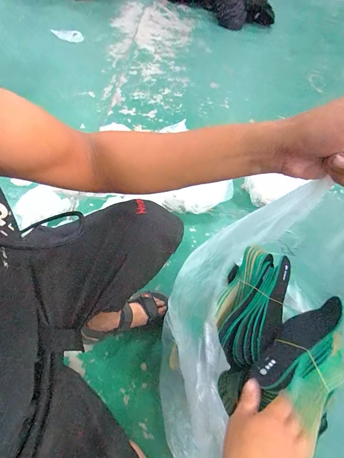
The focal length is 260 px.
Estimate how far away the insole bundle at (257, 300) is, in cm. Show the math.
Edge pixels: (269, 253), (234, 370)
Real span ≈ 27.5 cm
Span in the image = √((269 − 234)² + (370 − 253)²) = 122 px
Distance from the camera = focal length × real span / span in the image = 260 × 27.5 / 122 = 58.6 cm
